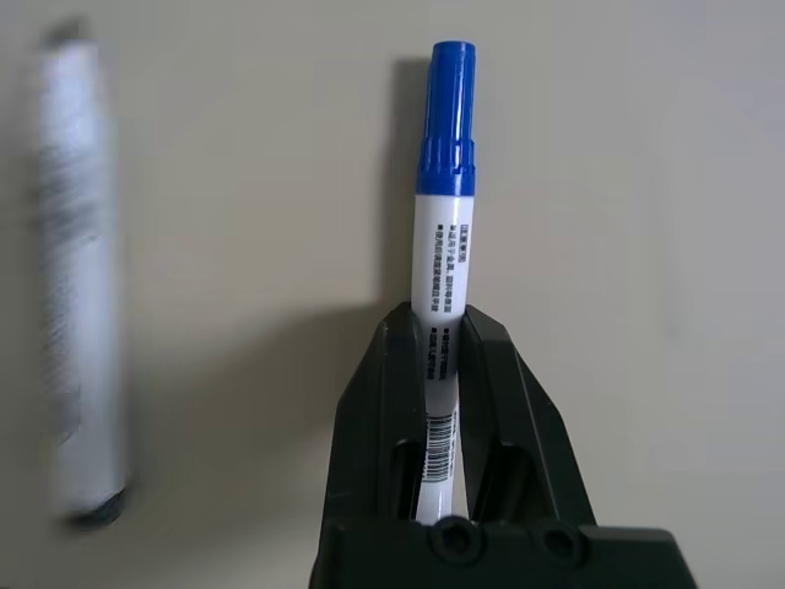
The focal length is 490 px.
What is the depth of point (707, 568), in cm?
15.3
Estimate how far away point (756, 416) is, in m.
0.140
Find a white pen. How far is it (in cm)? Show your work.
Location: (445, 174)
Edge pixels: (413, 280), (467, 284)
Size in the image = √((467 - 413)² + (284 - 280)²) = 54 px
True size ≈ 1.3 cm
Distance = focal length · true size / size in the image = 490 · 1.3 / 54 = 11.8 cm
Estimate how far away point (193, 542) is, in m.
0.139
